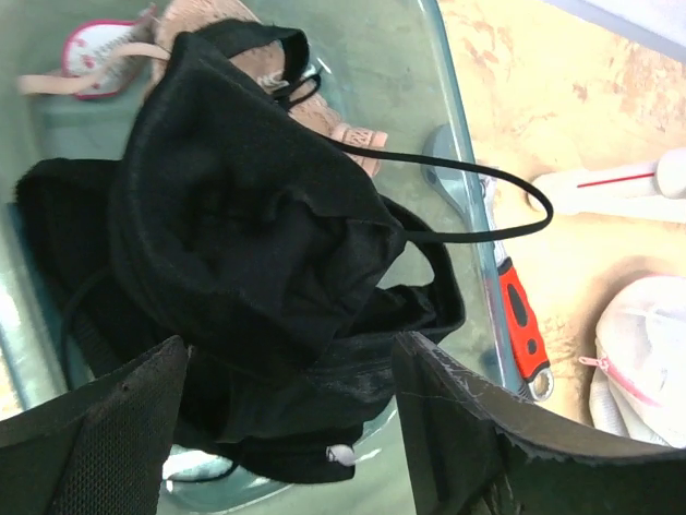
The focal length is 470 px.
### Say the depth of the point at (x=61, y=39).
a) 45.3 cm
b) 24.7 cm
b

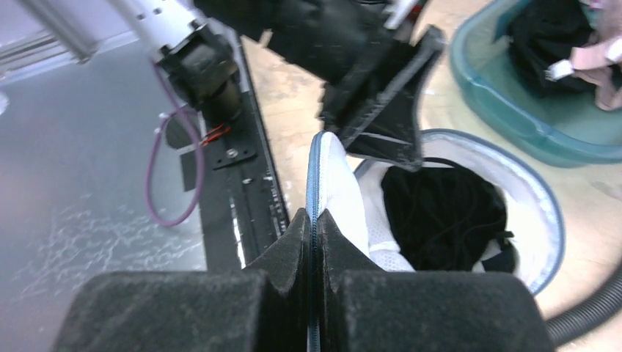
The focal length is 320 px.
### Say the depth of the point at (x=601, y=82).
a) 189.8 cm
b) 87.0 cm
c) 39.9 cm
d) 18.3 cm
c

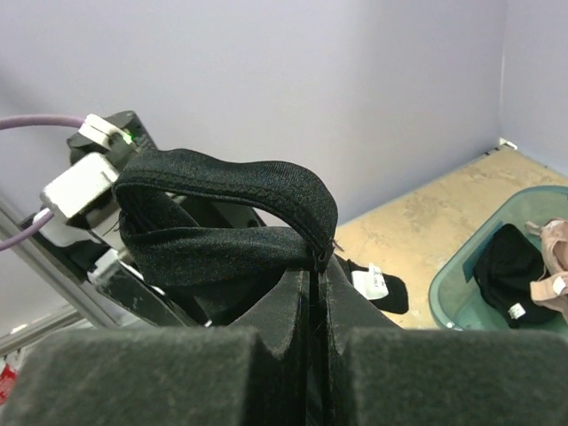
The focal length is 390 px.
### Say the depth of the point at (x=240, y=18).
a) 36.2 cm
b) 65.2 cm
b

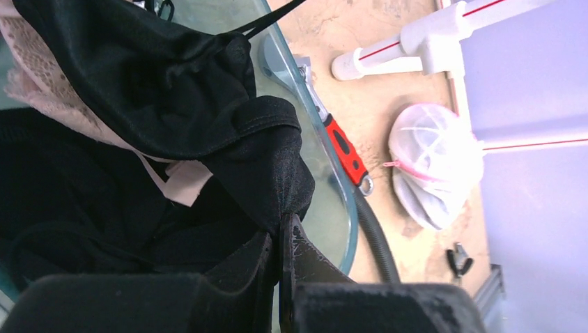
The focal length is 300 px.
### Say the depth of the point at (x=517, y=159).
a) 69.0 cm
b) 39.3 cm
a

